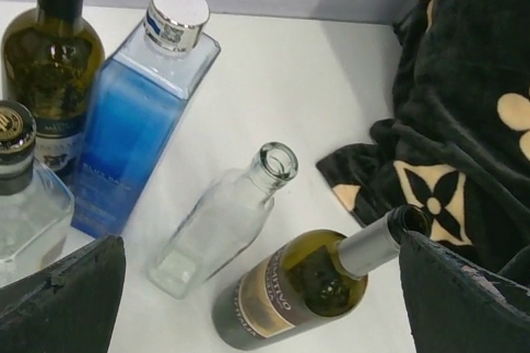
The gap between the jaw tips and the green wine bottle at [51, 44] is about 266 mm.
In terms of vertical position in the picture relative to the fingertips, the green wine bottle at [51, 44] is further up.
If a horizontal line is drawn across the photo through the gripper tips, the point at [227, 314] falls below it.
